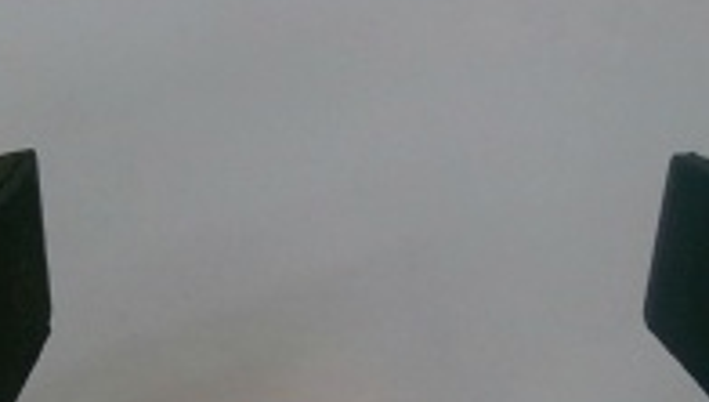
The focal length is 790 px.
pixel 280,295-the white sheet @ 443,95 closer to camera: pixel 280,295
pixel 493,67-pixel 450,193 closer to camera: pixel 450,193
pixel 493,179-pixel 634,396 closer to camera: pixel 634,396
camera depth of pixel 150,88 (cm): 18.4
pixel 338,222 depth (cm): 17.4
the white sheet @ 443,95 ↔ pixel 338,222 distance (cm): 5.0
